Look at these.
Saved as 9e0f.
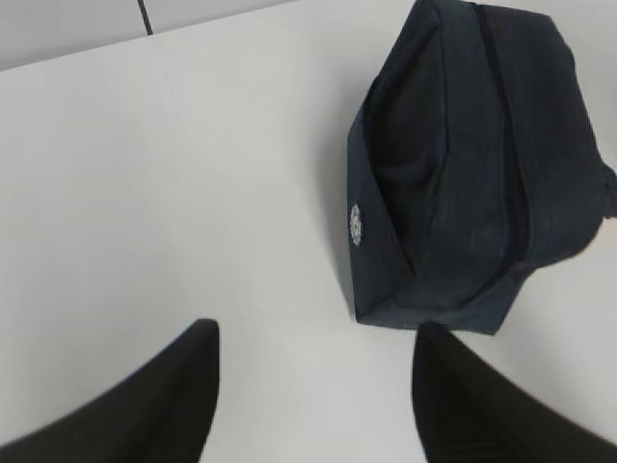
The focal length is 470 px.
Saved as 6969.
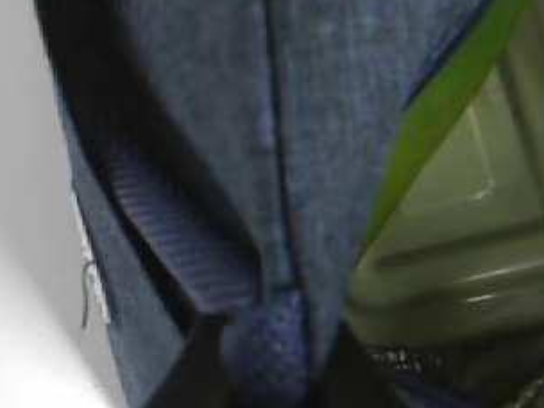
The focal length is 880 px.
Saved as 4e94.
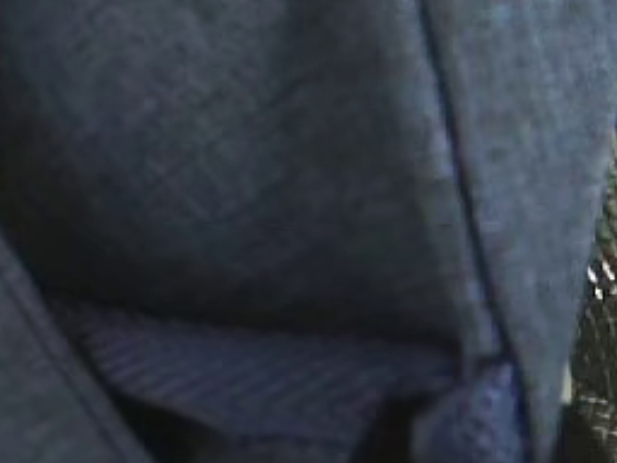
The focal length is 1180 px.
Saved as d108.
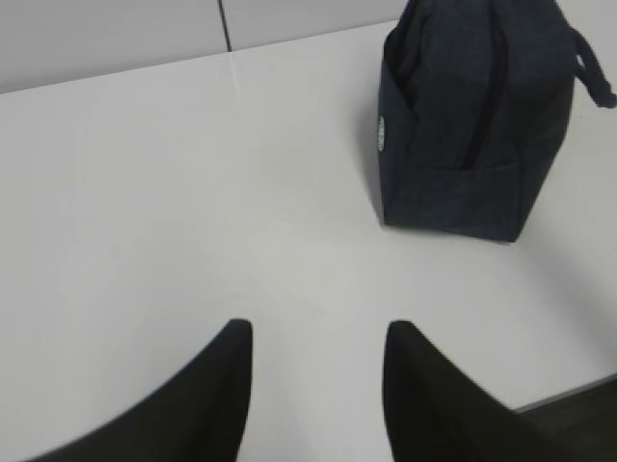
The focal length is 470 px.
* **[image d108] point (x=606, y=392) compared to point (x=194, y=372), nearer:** point (x=194, y=372)
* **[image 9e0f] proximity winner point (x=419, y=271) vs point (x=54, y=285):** point (x=419, y=271)
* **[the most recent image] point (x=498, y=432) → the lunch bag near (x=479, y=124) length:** 33.4 cm
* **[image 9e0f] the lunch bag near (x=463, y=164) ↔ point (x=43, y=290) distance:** 37.4 cm
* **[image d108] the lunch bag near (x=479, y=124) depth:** 37.1 cm
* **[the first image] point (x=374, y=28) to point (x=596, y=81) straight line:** 27.1 cm
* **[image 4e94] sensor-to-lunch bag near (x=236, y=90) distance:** 12.6 cm
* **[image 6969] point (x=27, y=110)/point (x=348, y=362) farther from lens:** point (x=27, y=110)
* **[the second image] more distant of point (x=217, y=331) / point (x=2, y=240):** point (x=2, y=240)
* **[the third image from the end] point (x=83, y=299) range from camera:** 29.9 cm
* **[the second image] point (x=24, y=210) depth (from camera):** 29.6 cm
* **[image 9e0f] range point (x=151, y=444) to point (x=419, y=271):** 25.7 cm
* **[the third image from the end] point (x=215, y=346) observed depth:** 10.6 cm
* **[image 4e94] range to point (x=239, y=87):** 12.6 cm
